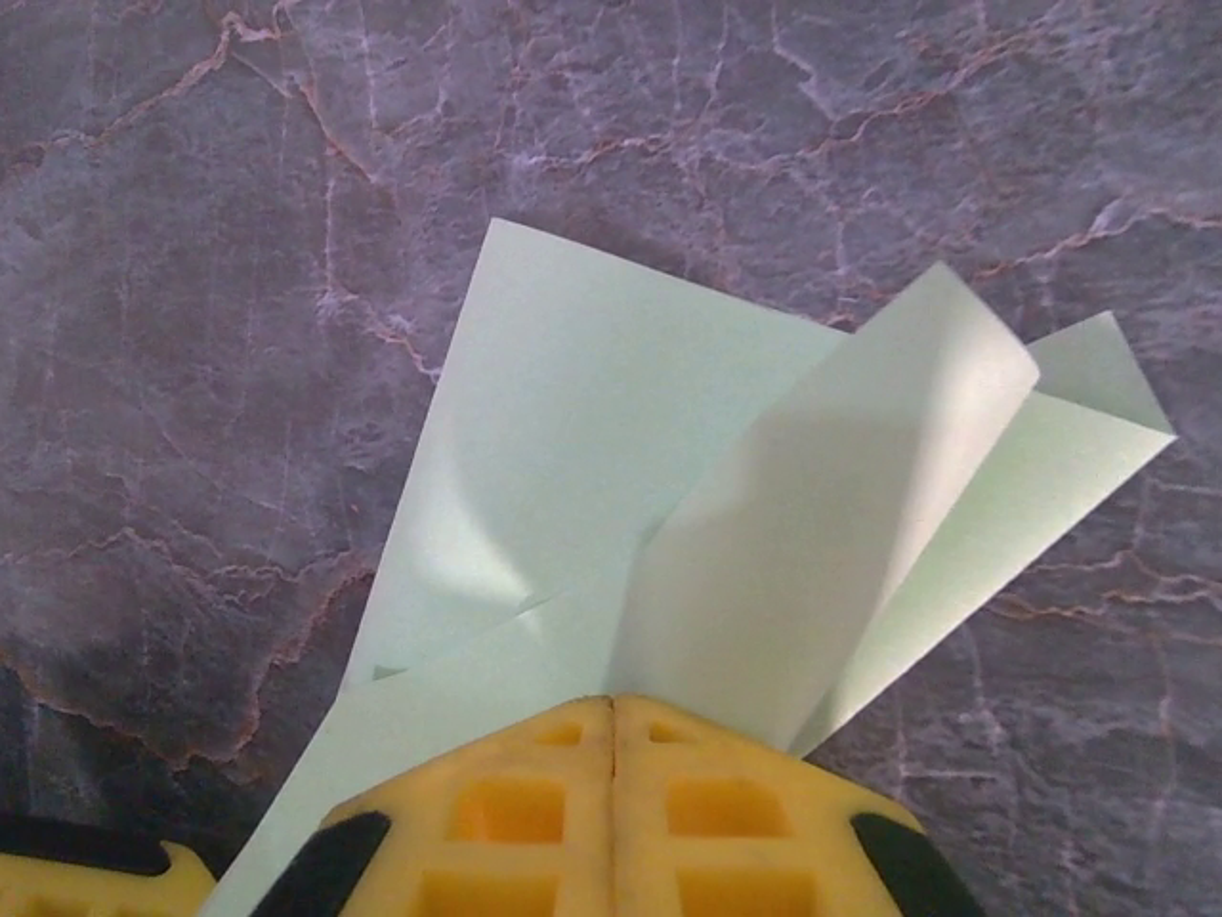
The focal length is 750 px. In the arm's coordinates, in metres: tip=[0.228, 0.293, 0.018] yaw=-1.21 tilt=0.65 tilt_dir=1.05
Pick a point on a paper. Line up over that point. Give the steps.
Paper: at (608, 392)
Spot straight below the gripper: (630, 727)
Error right in the picture ≈ -0.002 m
Error up in the picture ≈ 0.043 m
Picture right, in the arm's axes = (cos(yaw), sin(yaw)) = (cos(-1.21), sin(-1.21)) = (0.353, -0.936)
Picture up, in the arm's axes = (-sin(yaw), cos(yaw)) = (0.936, 0.353)
Move = error right · picture right + error up · picture up = -0.002 · (0.353, -0.936) + 0.043 · (0.936, 0.353) = (0.040, 0.017) m
New position = tip + move = (0.228, 0.293) + (0.040, 0.017) = (0.268, 0.310) m
Length of the move = √(0.040² + 0.017²) = 0.043 m
Already lined up (within 0.02 m)? 0.043 ≥ 0.02, so no
